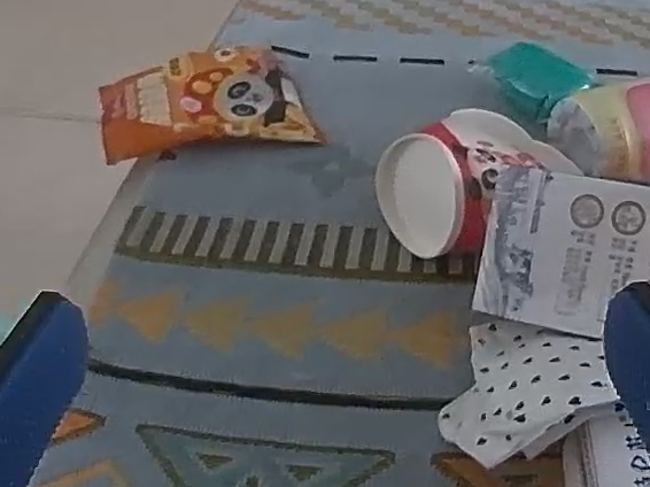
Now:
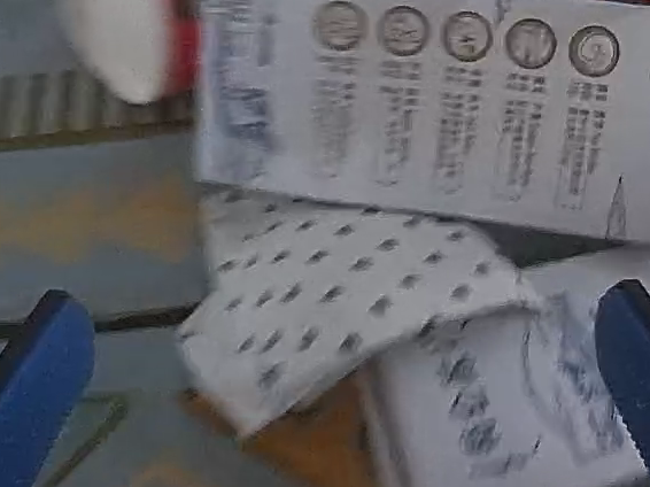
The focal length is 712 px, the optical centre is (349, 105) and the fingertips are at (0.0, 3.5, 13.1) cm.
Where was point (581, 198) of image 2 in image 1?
out of view
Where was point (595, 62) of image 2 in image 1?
out of view
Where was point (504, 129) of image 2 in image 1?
out of view
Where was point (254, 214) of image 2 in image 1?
[508, 339]
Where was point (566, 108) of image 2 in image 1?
out of view
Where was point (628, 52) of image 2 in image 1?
out of view
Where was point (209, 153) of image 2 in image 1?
[484, 291]
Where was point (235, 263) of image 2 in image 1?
[489, 369]
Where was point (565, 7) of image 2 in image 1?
out of view
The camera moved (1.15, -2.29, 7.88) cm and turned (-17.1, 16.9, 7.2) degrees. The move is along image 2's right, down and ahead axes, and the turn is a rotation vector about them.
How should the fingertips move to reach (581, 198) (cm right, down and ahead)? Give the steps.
In image 1: out of view, so can't triangulate
Depth ≈ 15.3 cm
Right of the camera ≈ 5.2 cm
Down from the camera ≈ 2.1 cm
From the fingertips = (right, down, depth) − fingertips = (5.2, 2.1, 15.3) − (0.0, 3.5, 13.1) = (5.2, -1.4, 2.2) cm
Between the fingers? no
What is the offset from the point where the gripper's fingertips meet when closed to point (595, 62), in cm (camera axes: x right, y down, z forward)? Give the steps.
In image 1: out of view, so can't triangulate
Depth ≈ 14.9 cm
Right of the camera ≈ 5.4 cm
Down from the camera ≈ -0.9 cm
From the fingertips = (right, down, depth) − fingertips = (5.4, -0.9, 14.9) − (0.0, 3.5, 13.1) = (5.4, -4.4, 1.8) cm
Between the fingers? no
